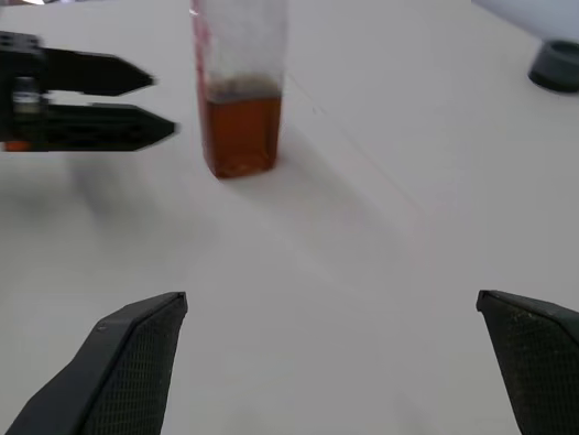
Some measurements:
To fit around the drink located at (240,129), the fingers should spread 2.3 in.
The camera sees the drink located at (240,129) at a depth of 12.9 in.
